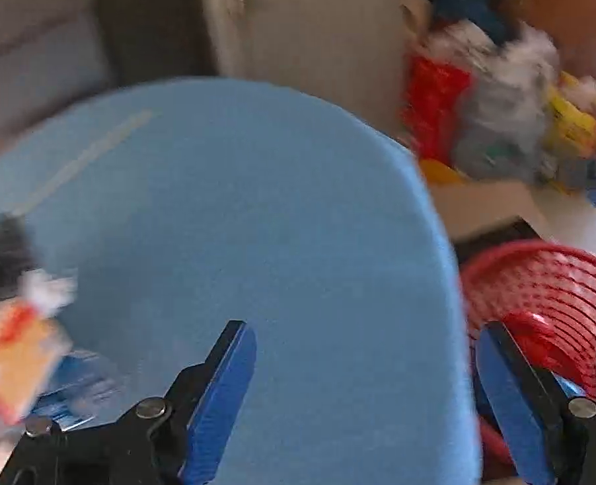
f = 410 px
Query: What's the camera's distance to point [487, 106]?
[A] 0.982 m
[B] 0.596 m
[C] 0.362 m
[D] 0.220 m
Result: [A] 0.982 m
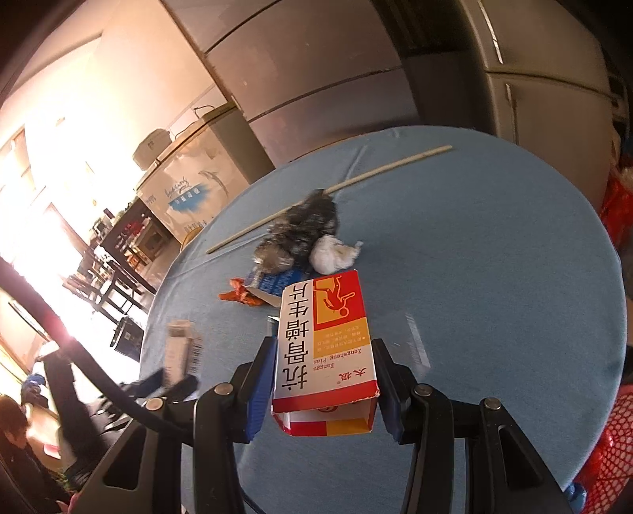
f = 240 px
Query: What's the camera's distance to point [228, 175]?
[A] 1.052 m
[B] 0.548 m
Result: [A] 1.052 m
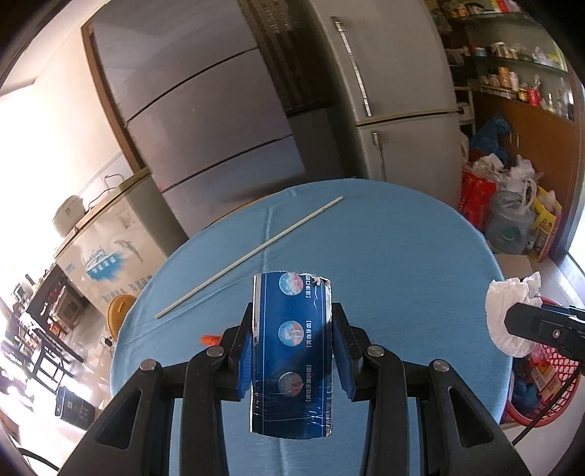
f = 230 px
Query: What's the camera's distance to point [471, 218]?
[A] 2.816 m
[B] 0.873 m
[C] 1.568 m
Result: [B] 0.873 m
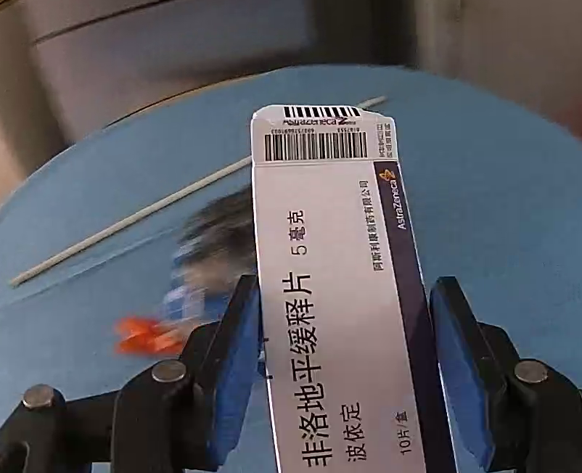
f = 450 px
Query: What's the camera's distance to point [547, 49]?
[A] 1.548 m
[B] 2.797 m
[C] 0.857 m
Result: [C] 0.857 m
